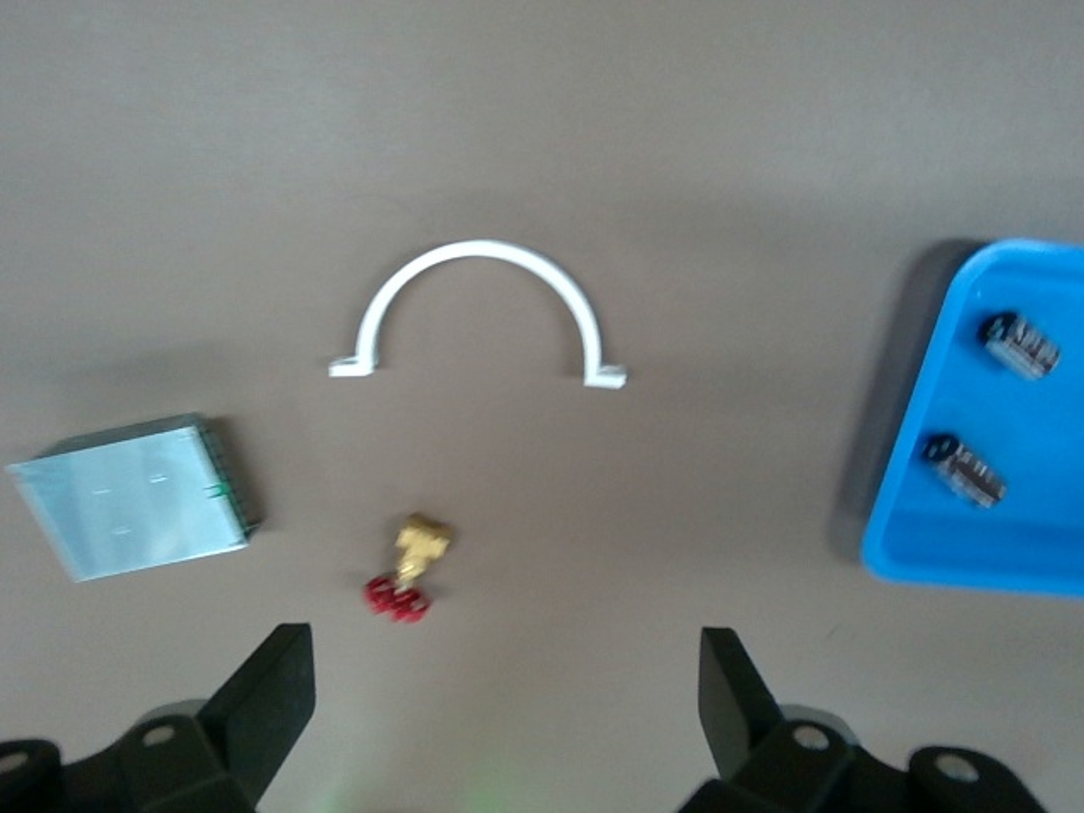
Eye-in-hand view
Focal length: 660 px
Does the width of the grey metal box @ (132, 498) exceed 0.2 m? (yes/no) No
camera to the blue tray @ (927, 534) distance pls Approx. 0.530 m
Can you tell how far the grey metal box @ (132, 498) is from the camera? Approx. 0.455 m
